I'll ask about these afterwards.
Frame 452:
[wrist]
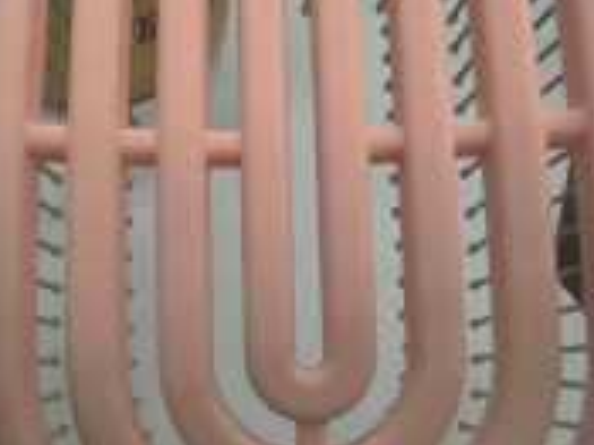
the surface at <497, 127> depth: 7.7 centimeters
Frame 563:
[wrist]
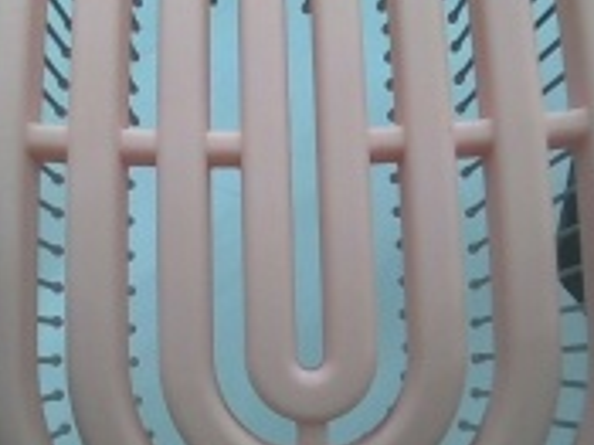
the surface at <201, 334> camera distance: 7.6 centimeters
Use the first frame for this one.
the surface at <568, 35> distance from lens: 7.9 centimeters
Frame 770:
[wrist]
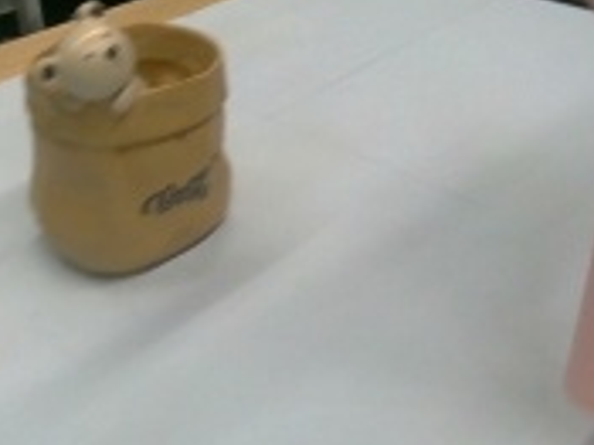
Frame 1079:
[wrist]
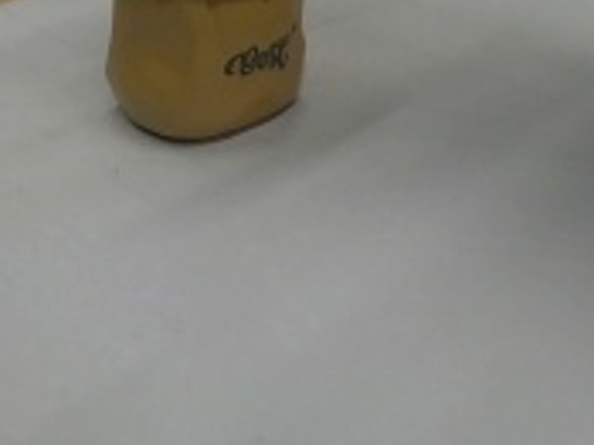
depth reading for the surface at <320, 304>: 22.6 centimeters
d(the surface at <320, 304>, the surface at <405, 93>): 15.1 centimeters
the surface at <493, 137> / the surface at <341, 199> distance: 8.3 centimeters
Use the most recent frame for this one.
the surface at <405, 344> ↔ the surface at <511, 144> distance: 13.0 centimeters
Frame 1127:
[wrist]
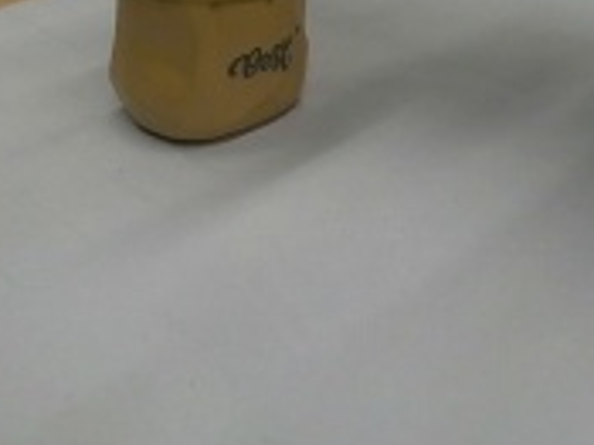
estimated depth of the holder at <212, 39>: 27.3 centimeters
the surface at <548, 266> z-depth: 24.7 centimeters
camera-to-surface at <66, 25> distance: 40.1 centimeters
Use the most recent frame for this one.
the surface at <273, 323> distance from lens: 21.8 centimeters
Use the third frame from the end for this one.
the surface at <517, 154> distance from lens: 38.2 centimeters
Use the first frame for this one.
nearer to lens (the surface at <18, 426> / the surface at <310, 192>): the surface at <18, 426>
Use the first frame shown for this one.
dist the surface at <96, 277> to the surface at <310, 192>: 17.3 centimeters
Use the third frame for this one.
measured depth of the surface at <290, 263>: 30.6 centimeters
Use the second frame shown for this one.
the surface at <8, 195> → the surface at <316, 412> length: 3.8 centimeters
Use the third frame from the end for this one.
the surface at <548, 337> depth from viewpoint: 27.5 centimeters
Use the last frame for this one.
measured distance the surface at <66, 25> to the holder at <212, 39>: 16.6 centimeters
